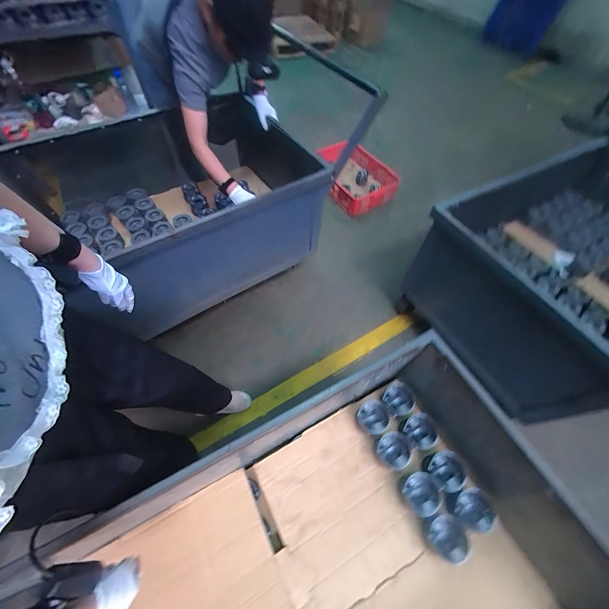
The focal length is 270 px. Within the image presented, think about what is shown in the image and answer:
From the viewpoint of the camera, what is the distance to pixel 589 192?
1176 millimetres

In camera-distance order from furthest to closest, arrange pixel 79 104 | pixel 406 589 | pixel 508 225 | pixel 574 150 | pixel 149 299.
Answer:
pixel 79 104 > pixel 508 225 > pixel 574 150 > pixel 149 299 > pixel 406 589

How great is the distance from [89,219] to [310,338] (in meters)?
1.18

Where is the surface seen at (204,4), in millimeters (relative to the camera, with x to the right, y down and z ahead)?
(-261, -785, 713)

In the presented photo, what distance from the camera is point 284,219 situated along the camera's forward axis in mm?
1145

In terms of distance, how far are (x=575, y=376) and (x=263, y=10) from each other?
4.507 ft

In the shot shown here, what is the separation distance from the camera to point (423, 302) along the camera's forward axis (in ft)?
4.30

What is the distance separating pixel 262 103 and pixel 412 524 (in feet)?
5.18

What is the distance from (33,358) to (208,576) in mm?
726

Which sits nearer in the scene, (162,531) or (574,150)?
(162,531)

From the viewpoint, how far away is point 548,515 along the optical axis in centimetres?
56.6

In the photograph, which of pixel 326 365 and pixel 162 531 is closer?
pixel 162 531

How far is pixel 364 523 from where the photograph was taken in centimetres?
71.9

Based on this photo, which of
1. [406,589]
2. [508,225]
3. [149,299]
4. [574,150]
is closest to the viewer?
[406,589]

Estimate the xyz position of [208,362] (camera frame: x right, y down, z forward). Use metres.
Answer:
(-0.474, 0.283, 1.344)

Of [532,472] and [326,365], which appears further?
[326,365]

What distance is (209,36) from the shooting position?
77.9 centimetres

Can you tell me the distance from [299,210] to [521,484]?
106.1cm

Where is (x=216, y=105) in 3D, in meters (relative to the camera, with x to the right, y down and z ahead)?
(-0.418, -0.948, 1.301)

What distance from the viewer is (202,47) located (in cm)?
80.8

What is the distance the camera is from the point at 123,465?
20.33 inches

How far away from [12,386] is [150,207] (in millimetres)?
1297

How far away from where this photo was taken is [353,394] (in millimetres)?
845
